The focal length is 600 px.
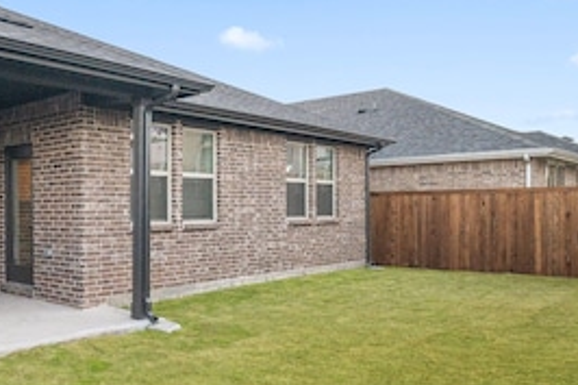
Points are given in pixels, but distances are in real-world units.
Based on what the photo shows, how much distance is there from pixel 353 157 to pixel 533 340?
23.7ft

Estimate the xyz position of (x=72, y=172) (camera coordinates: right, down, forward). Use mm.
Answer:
(-2871, -260, 7439)

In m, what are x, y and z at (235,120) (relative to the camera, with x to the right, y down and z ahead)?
(-0.99, -1.20, 10.20)

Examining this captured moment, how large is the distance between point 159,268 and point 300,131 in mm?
4265

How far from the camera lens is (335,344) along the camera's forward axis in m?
6.62

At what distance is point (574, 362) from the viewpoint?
21.1ft

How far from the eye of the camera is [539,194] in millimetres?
13751

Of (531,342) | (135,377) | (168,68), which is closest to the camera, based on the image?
(135,377)

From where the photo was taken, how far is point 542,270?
44.7 ft

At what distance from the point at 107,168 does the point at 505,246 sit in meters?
9.32

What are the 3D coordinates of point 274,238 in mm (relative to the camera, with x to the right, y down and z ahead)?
(-373, 870, 11379)

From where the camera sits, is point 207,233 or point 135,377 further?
point 207,233

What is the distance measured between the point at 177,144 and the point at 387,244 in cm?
710

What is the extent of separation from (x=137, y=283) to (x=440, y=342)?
3415mm

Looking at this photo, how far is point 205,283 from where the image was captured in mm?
9723

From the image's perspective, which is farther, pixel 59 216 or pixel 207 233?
pixel 207 233

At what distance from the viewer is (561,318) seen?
8.79 meters

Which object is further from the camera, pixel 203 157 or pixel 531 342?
pixel 203 157

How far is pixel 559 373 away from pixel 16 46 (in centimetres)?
582

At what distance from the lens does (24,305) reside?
7.29 metres

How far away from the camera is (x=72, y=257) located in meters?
7.41

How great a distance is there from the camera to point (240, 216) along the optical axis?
34.5 feet

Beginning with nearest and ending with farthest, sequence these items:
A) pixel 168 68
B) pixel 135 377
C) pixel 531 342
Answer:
pixel 135 377 → pixel 531 342 → pixel 168 68
